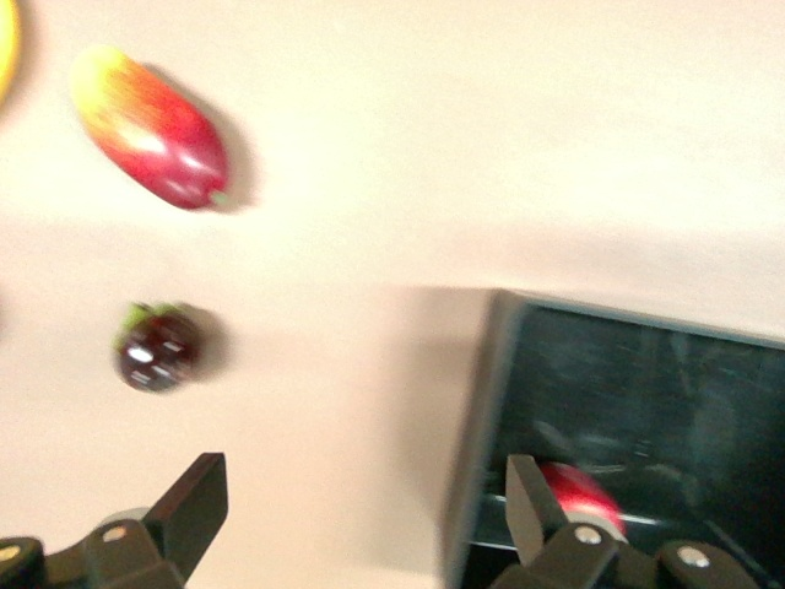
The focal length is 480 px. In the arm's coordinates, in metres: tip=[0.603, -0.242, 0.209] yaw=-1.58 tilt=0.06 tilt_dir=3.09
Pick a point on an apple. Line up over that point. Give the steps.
Apple: at (579, 495)
Spot straight below the gripper: (384, 338)
Offset right in the picture ≈ 0.139 m
Offset up in the picture ≈ -0.105 m
Picture right, in the arm's axes = (cos(yaw), sin(yaw)) = (cos(-1.58), sin(-1.58)) = (-0.009, -1.000)
Picture up, in the arm's axes = (-sin(yaw), cos(yaw)) = (1.000, -0.009)
Move = offset right × picture right + offset up × picture up = 0.139 × (-0.009, -1.000) + (-0.105) × (1.000, -0.009) = (-0.106, -0.138) m
Goal = tip + move = (0.603, -0.242) + (-0.106, -0.138) = (0.497, -0.380) m
Length of the move = √((-0.106)² + (-0.138)²) = 0.174 m
Lined up before the move (within 0.02 m)? 0.174 ≥ 0.02, so no
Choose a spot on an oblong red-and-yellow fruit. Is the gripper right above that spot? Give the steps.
Oblong red-and-yellow fruit: at (153, 127)
Spot straight below the gripper: (384, 338)
Offset right in the picture ≈ -0.138 m
Offset up in the picture ≈ 0.152 m
Picture right, in the arm's axes = (cos(yaw), sin(yaw)) = (cos(-1.58), sin(-1.58)) = (-0.009, -1.000)
Picture up, in the arm's axes = (-sin(yaw), cos(yaw)) = (1.000, -0.009)
Move = offset right × picture right + offset up × picture up = -0.138 × (-0.009, -1.000) + 0.152 × (1.000, -0.009) = (0.153, 0.137) m
Goal = tip + move = (0.603, -0.242) + (0.153, 0.137) = (0.756, -0.105) m
Length of the move = √(0.153² + 0.137²) = 0.205 m
Lined up (within 0.02 m)? 0.205 ≥ 0.02, so no
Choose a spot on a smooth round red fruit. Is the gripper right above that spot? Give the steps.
Smooth round red fruit: at (157, 347)
Spot straight below the gripper: (384, 338)
Offset right in the picture ≈ -0.156 m
Offset up in the picture ≈ 0.008 m
Picture right, in the arm's axes = (cos(yaw), sin(yaw)) = (cos(-1.58), sin(-1.58)) = (-0.009, -1.000)
Picture up, in the arm's axes = (-sin(yaw), cos(yaw)) = (1.000, -0.009)
Move = offset right × picture right + offset up × picture up = -0.156 × (-0.009, -1.000) + 0.008 × (1.000, -0.009) = (0.009, 0.156) m
Goal = tip + move = (0.603, -0.242) + (0.009, 0.156) = (0.612, -0.086) m
Length of the move = √(0.009² + 0.156²) = 0.156 m
Lined up (within 0.02 m)? 0.156 ≥ 0.02, so no
